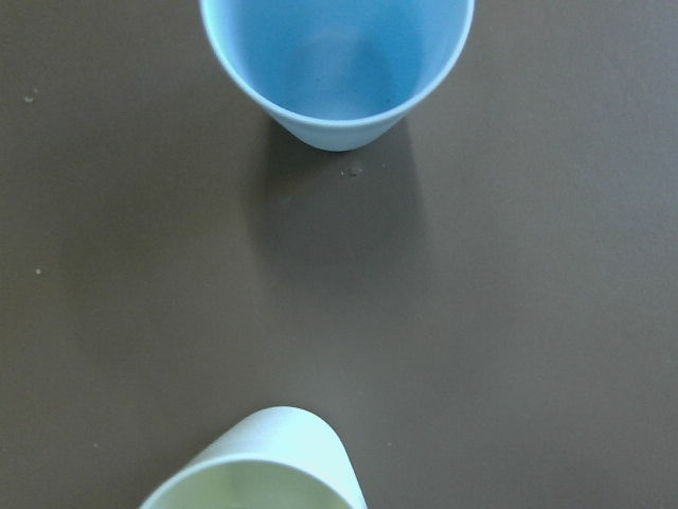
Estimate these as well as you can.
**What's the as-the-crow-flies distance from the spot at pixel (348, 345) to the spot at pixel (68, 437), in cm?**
13.1

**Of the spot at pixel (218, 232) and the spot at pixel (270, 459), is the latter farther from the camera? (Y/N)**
N

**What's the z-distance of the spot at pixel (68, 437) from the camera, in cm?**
21.7

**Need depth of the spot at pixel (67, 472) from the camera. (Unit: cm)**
21.6

